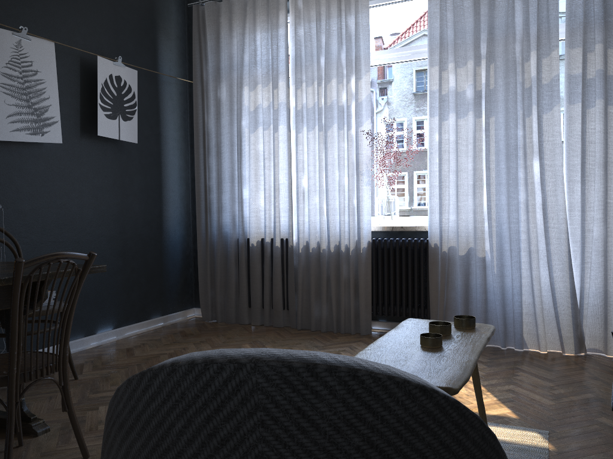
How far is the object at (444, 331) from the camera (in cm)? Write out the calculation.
Edges: (420, 337), (475, 326)
True size ≈ 17.9 cm
Apparent size = √((475 - 420)² + (337 - 326)²) = 56 px
Focal length ≈ 530 px
Depth = focal length · true size / apparent size = 530 · 17.9 / 56 = 169.4 cm
